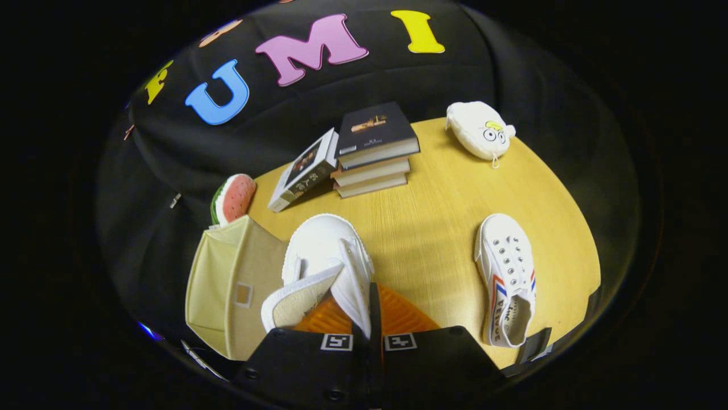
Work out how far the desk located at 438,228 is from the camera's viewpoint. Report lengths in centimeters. About 32 cm.
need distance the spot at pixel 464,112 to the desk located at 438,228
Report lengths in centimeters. About 32 cm.
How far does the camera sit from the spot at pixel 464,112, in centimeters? About 34 cm.
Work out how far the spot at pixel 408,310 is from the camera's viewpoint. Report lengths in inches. About 4 in.
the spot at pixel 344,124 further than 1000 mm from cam No.
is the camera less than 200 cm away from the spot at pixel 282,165 Yes.
